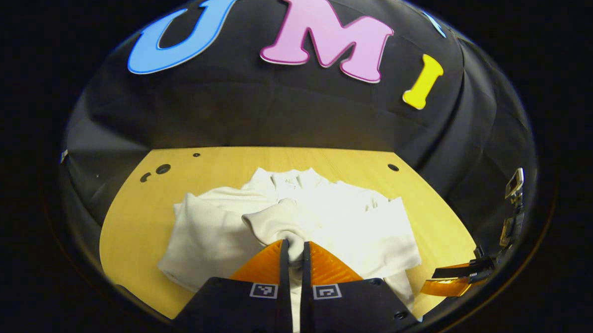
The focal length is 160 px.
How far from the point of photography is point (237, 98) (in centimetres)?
36.1

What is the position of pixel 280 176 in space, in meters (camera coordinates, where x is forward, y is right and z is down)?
(0.397, -0.039, 0.028)

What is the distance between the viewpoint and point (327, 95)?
40.6 cm

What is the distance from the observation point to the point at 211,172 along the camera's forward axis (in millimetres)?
399

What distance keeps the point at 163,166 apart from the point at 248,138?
31.3 cm

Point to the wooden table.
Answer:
[139, 224]

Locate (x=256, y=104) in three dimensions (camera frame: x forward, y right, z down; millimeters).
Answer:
(391, -109, -190)

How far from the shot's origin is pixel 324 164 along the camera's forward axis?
1.634 ft

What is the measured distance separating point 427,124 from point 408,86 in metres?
0.292

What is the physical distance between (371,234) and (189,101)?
1.853 feet

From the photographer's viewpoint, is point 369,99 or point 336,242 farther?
point 369,99

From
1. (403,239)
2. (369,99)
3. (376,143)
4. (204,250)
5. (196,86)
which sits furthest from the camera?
(376,143)

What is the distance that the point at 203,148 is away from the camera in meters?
0.498

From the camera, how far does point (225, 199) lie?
29.9cm

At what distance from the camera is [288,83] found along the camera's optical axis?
14.22 inches

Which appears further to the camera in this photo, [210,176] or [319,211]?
[210,176]

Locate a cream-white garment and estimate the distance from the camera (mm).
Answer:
(358, 224), 284 mm

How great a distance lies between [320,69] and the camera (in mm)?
341

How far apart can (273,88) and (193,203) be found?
0.355 meters
